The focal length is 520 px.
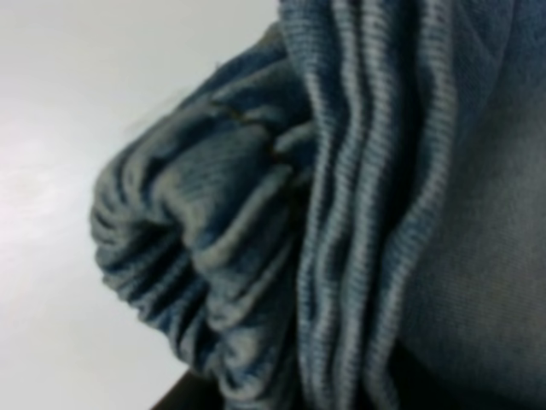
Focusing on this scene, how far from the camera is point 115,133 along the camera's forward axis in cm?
19.7

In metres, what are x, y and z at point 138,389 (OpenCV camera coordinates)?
(-0.054, 0.075, 0.211)

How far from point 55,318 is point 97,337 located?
1.8 cm

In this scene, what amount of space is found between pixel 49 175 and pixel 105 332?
6.5 cm

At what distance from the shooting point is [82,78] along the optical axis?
0.20 metres

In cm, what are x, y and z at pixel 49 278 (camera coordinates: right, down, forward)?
(-8.6, 2.9, 20.4)

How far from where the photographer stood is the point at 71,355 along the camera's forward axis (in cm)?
20.8

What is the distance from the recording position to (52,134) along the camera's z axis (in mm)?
197

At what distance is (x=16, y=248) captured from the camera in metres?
0.20

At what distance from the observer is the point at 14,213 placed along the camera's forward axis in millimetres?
200

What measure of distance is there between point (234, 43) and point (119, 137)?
5.6cm

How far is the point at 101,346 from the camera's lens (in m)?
0.21

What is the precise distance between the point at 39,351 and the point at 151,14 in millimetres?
137

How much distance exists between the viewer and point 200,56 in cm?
19.5

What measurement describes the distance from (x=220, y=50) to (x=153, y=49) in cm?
2.5

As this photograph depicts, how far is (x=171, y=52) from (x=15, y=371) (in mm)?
140

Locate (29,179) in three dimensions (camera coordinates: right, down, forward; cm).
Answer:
(-9.2, -0.9, 19.8)
